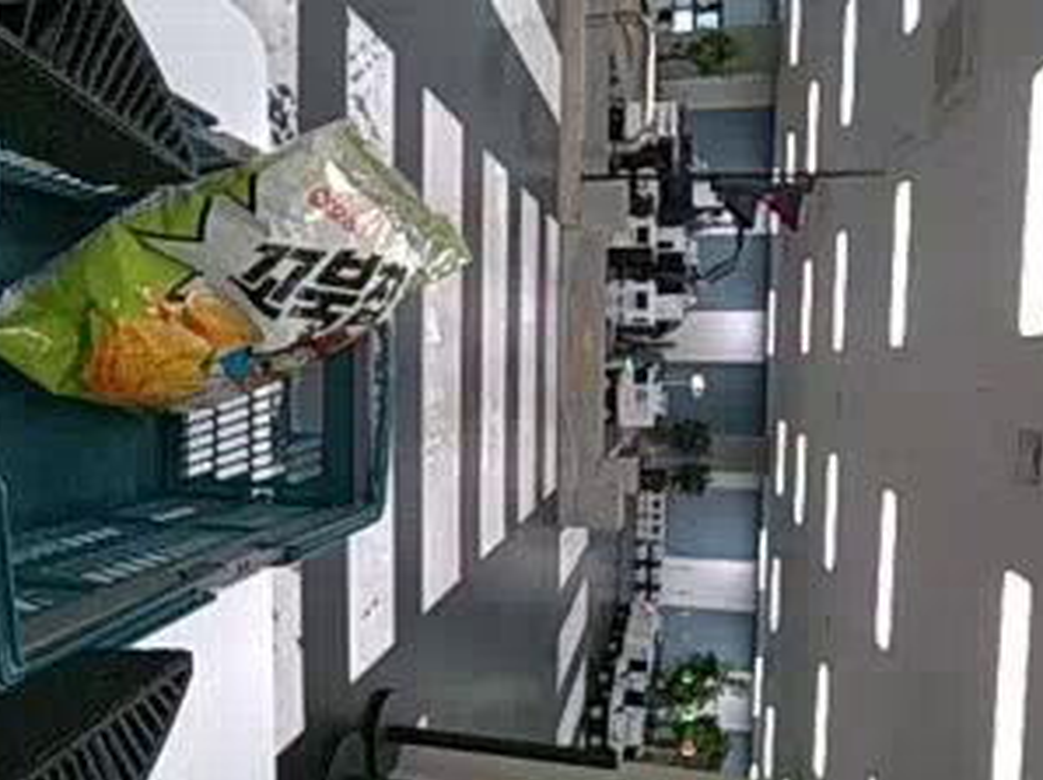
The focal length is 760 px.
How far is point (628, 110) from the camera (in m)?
8.284
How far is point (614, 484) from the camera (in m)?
6.972
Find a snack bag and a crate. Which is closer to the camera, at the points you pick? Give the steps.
Snack bag: at (243, 274), depth ≈ 36.3 cm
Crate: at (68, 515), depth ≈ 43.5 cm
Compare the depths: 36.3 < 43.5
Closer to the camera: snack bag
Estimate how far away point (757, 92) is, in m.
12.539
